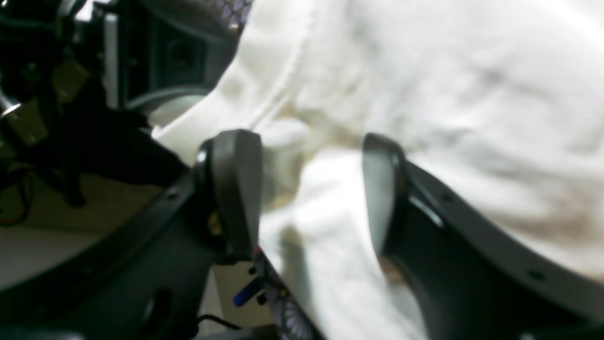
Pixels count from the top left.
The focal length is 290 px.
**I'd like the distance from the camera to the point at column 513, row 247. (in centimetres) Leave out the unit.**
6.0

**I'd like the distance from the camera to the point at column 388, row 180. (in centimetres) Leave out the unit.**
8.7

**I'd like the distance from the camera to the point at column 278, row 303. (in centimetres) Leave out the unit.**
20.1

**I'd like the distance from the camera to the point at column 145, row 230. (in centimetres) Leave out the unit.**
6.9

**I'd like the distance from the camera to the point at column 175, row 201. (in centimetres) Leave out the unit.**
8.1

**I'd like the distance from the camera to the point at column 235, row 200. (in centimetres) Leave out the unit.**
8.7

